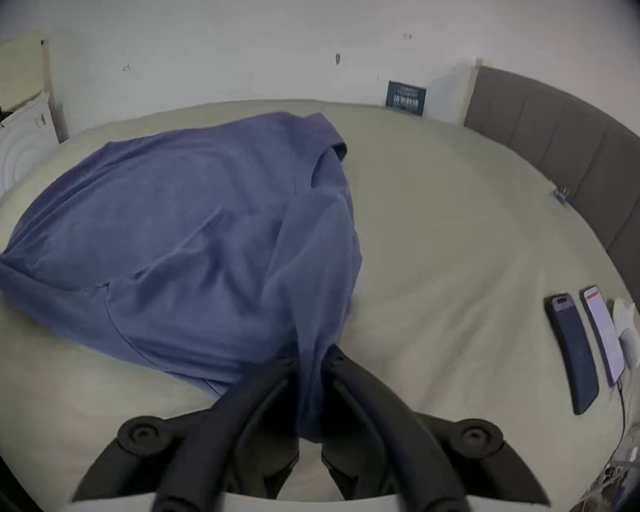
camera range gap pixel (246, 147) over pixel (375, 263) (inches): 3.2
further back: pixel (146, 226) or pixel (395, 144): pixel (395, 144)
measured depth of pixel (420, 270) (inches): 7.7
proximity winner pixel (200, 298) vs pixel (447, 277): pixel (200, 298)
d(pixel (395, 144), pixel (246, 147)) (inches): 11.5
